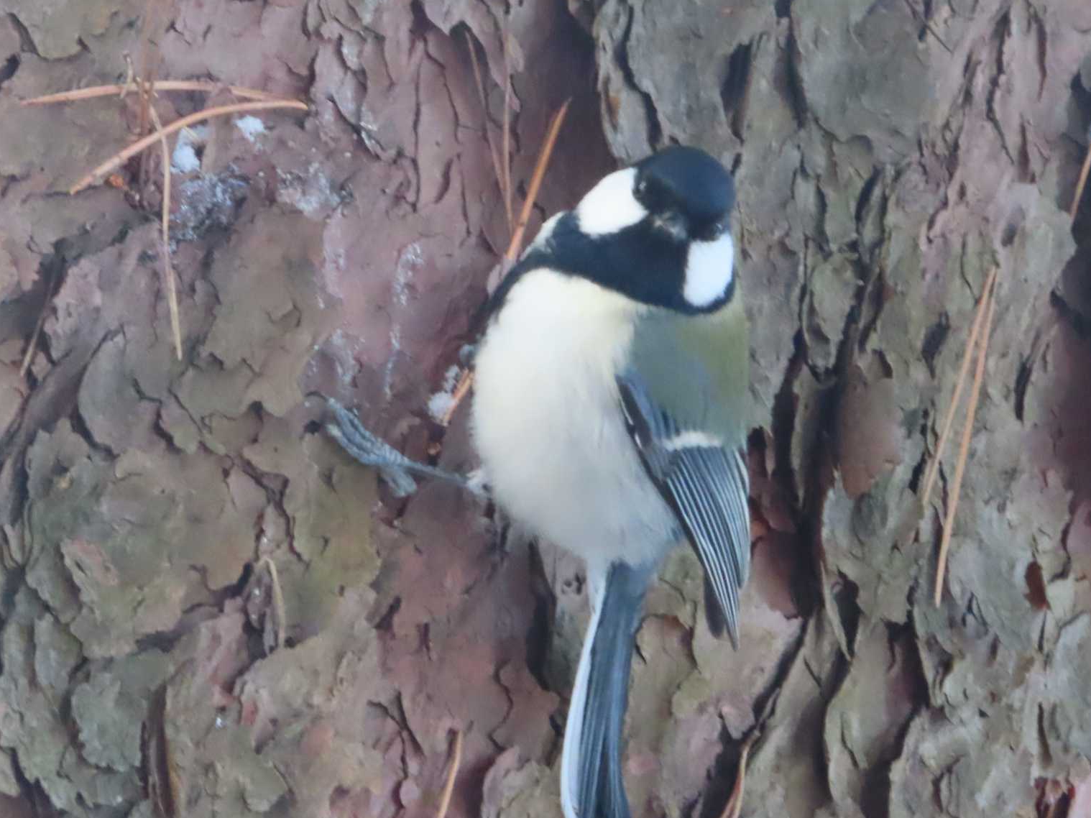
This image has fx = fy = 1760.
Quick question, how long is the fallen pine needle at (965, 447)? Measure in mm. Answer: 63 mm
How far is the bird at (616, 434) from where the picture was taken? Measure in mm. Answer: 328 mm
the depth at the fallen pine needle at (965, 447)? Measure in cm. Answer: 32.5 cm
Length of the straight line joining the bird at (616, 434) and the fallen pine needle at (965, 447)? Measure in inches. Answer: 2.5 in
